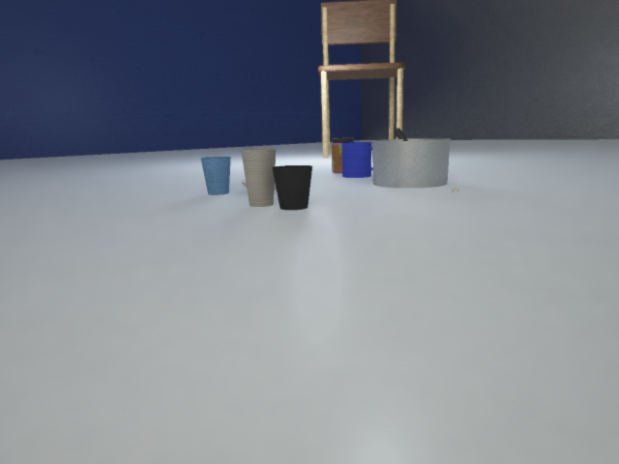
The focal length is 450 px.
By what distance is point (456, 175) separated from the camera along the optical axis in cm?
138.0

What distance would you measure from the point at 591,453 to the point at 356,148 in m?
1.22

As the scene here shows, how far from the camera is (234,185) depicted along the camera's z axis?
130.0 centimetres

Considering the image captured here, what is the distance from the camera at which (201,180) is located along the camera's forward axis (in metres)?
1.46

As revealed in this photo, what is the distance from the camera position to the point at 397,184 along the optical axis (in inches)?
44.53

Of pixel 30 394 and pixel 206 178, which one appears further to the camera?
pixel 206 178

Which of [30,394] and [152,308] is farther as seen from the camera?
[152,308]

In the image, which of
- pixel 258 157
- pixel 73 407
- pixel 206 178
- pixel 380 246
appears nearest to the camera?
pixel 73 407

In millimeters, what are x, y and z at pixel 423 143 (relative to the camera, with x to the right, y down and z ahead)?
(274, -214, 1095)

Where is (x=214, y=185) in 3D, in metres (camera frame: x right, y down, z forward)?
(-0.230, -0.113, 1.093)

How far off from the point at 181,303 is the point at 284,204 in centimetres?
47.6

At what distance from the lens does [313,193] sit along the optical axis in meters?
1.07

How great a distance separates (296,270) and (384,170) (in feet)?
2.35

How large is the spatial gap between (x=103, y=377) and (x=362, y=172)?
1175 millimetres

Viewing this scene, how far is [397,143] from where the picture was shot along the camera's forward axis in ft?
3.63

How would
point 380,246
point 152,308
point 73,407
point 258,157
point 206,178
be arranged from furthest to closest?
point 206,178
point 258,157
point 380,246
point 152,308
point 73,407

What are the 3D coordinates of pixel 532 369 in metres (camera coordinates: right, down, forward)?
(0.137, 0.085, 0.279)

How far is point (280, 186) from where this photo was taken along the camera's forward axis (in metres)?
0.85

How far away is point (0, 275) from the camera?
502mm

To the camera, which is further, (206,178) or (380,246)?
(206,178)

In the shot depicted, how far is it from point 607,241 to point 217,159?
0.80 meters

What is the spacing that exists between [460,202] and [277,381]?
710 mm

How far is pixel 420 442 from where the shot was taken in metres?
0.22
